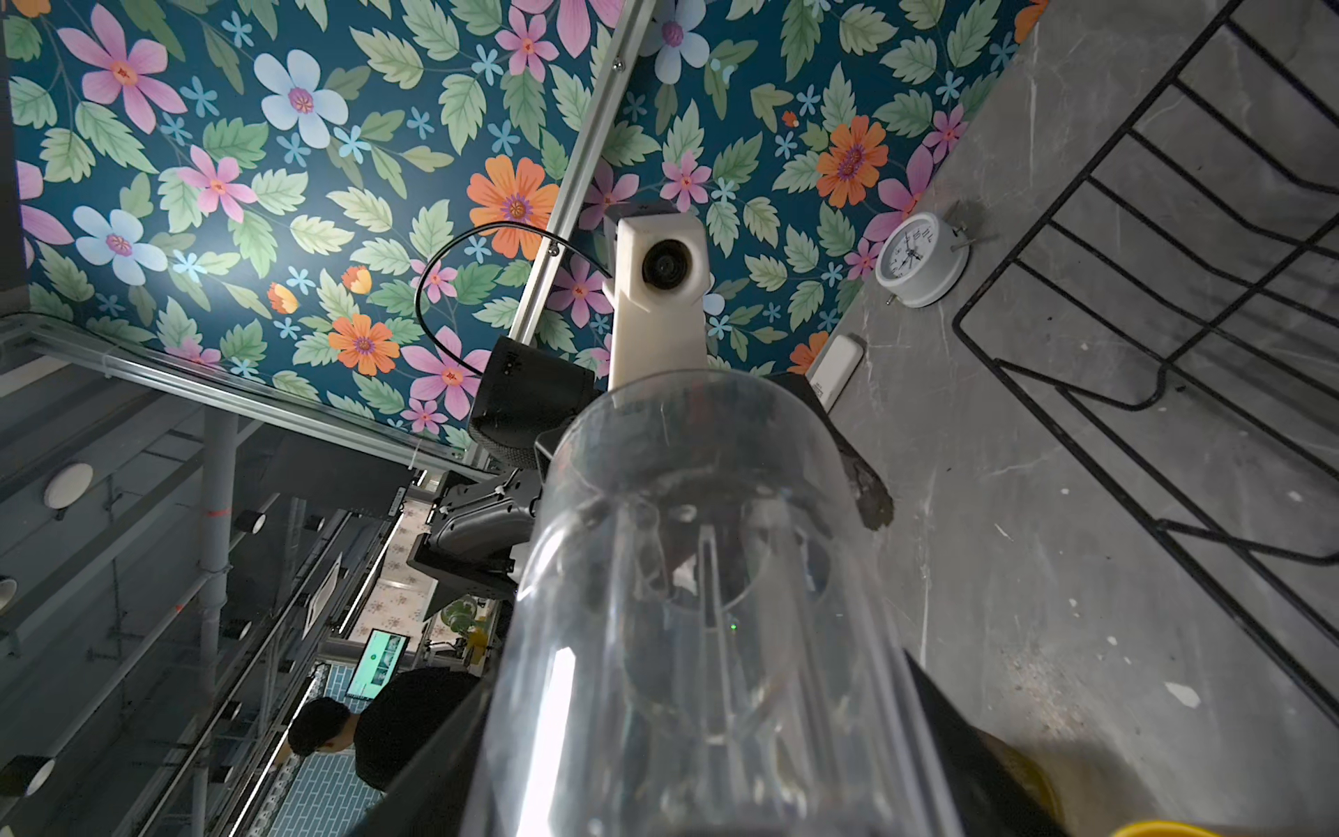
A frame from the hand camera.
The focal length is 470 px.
If this photo were printed on thin paper and viewed from the printed side, on which side would the floral wallpaper @ [262, 149] be: right or left?
[A] left [B] right
A
Which direction word would guide someone correctly about where the white clock @ [923, 257] is relative to the floral wallpaper @ [262, 149], left or right?
[A] left [B] right
B
